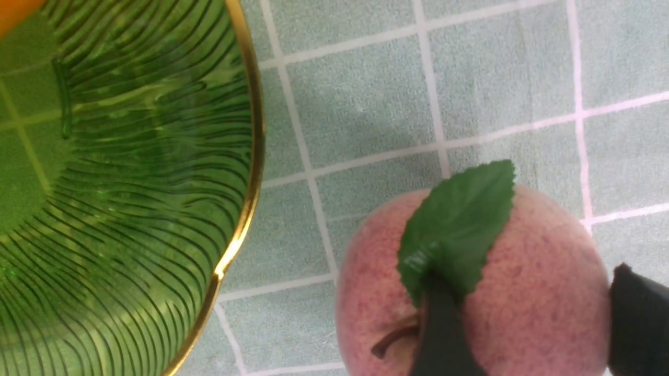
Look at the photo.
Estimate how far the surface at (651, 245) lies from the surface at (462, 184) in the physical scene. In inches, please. approximately 4.2 in
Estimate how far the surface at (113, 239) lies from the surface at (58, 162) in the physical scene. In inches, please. approximately 1.3 in
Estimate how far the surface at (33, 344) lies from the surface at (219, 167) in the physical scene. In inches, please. approximately 4.2 in
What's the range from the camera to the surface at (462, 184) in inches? approximately 4.5 in
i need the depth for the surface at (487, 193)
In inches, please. approximately 4.4 in
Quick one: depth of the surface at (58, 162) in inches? approximately 6.8 in
